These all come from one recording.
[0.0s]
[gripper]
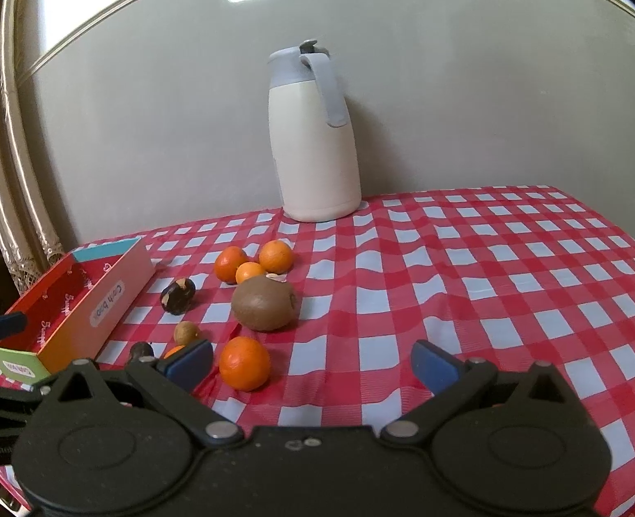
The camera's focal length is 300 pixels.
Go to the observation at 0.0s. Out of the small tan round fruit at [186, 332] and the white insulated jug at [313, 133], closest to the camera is the small tan round fruit.
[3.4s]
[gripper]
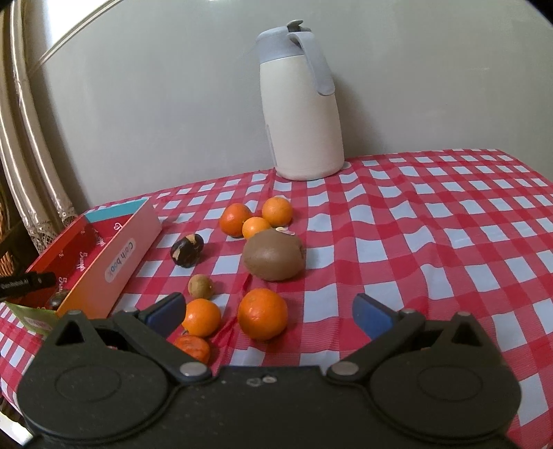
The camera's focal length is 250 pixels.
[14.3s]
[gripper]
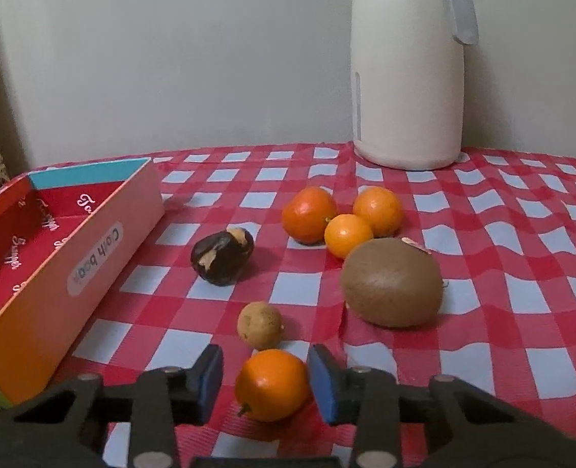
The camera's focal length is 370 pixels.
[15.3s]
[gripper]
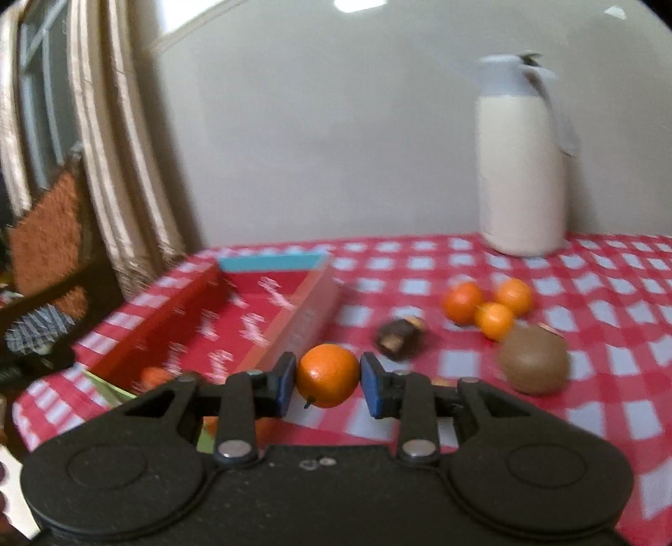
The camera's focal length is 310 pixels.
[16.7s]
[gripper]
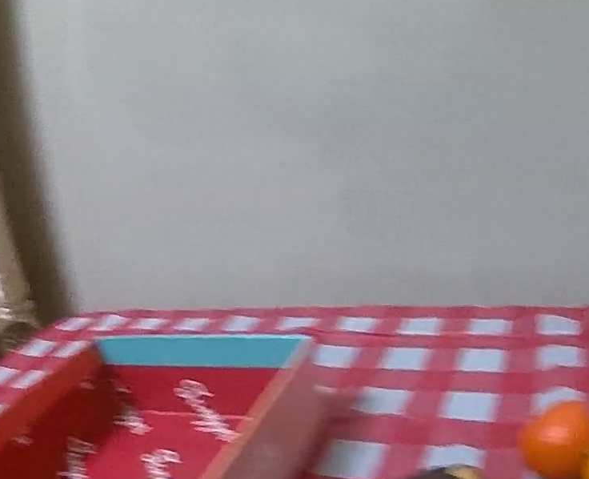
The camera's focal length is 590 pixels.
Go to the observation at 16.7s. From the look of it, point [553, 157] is 48.6 centimeters from the camera.
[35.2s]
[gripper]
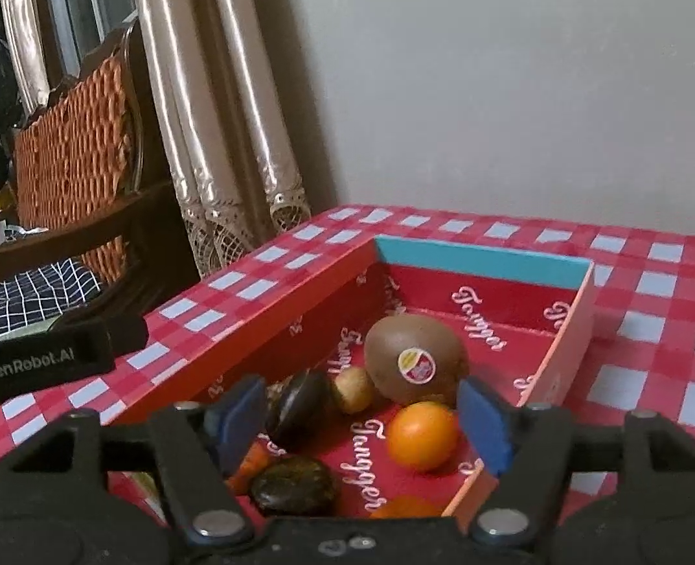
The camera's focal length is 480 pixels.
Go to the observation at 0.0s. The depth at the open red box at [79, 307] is 23.8 centimeters.
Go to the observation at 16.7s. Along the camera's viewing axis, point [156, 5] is 60.5 centimeters out.
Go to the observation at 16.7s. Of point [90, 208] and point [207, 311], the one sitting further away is point [90, 208].
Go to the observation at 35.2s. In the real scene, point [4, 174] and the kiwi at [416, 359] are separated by 235.8 centimeters, point to point.
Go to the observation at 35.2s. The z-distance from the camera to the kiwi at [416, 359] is 24.0 centimeters.
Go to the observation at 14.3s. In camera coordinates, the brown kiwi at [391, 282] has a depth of 18.8 centimeters.
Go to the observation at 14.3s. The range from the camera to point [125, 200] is 27.3 centimeters.
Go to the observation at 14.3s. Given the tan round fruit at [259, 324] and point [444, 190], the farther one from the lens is point [444, 190].
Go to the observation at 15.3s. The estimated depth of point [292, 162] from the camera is 56.4 centimeters.
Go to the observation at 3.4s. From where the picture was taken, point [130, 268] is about 29.8 centimeters away.
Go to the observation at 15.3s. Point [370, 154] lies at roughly 50.6 centimeters from the camera.
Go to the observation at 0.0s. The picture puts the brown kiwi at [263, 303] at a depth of 24.8 centimeters.
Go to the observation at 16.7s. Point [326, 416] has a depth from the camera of 36.3 centimeters.
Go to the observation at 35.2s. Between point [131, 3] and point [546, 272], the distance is 167.3 centimeters.
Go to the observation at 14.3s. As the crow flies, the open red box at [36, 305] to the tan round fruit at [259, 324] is 12.5 centimeters.
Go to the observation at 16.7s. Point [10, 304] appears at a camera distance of 70.1 centimeters.
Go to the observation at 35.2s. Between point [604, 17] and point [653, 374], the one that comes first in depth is point [653, 374].
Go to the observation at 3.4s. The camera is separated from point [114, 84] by 47.7 centimeters.
